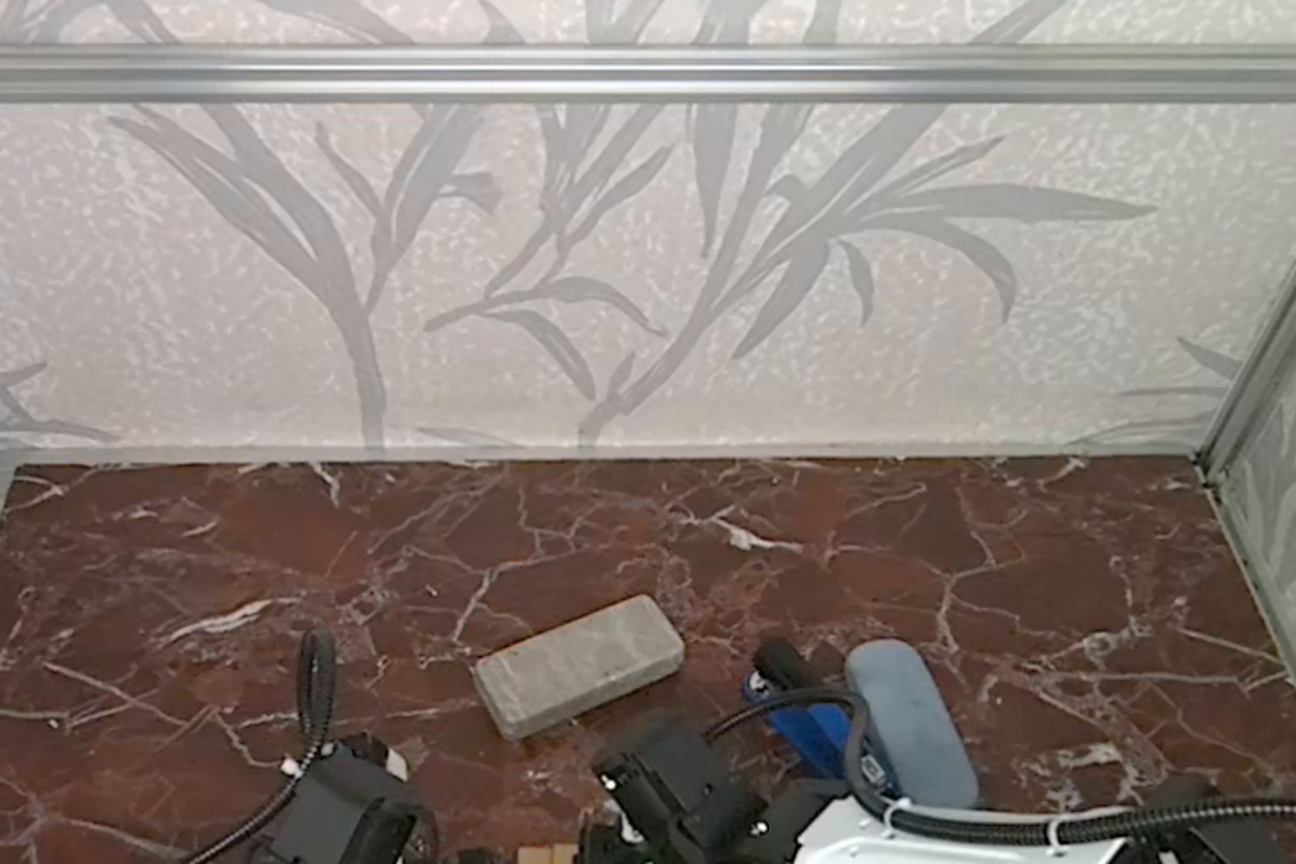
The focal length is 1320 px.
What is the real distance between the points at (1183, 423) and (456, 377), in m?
0.700
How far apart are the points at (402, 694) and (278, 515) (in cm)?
23.4
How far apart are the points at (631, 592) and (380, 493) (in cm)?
25.9
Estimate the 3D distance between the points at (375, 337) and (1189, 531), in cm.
75.5
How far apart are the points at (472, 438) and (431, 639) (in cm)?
24.6
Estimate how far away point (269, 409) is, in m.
1.249
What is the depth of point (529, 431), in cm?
126.5
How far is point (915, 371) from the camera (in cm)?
122.3
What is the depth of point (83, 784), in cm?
102.4
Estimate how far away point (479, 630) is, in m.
1.117
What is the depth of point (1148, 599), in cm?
114.0
